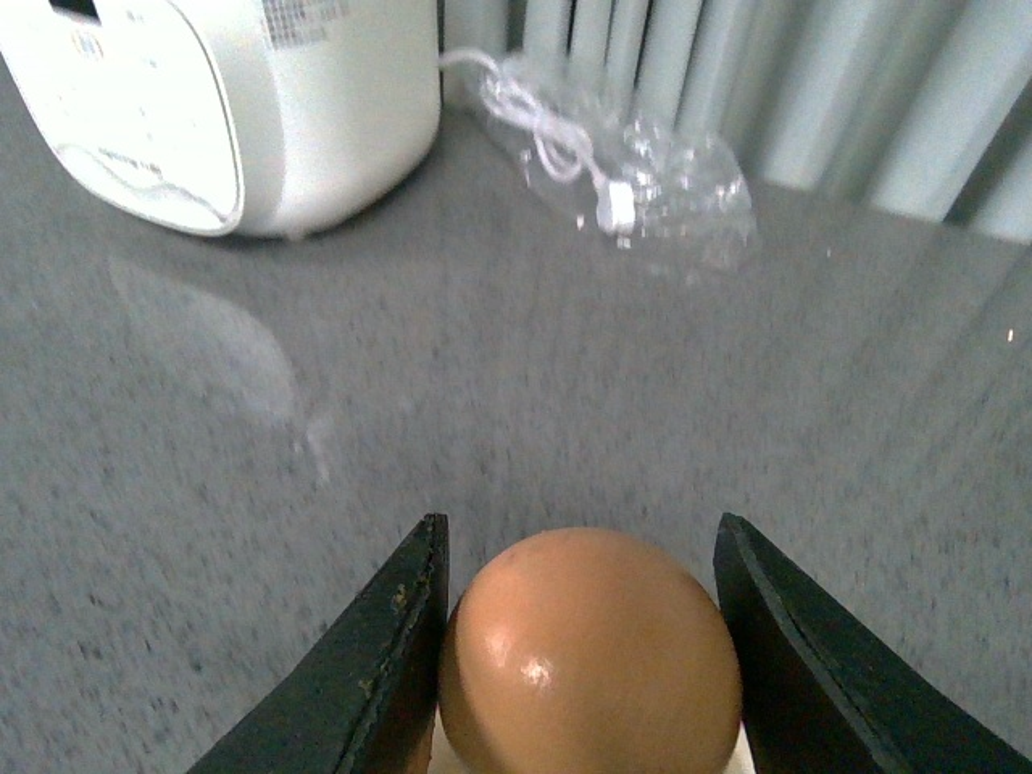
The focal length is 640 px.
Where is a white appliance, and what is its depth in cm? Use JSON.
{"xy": [213, 116], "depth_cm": 30.6}
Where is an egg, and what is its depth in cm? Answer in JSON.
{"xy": [589, 661], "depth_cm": 7.8}
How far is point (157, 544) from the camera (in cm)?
25.6
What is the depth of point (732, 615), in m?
0.087
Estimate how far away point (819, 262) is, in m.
0.436
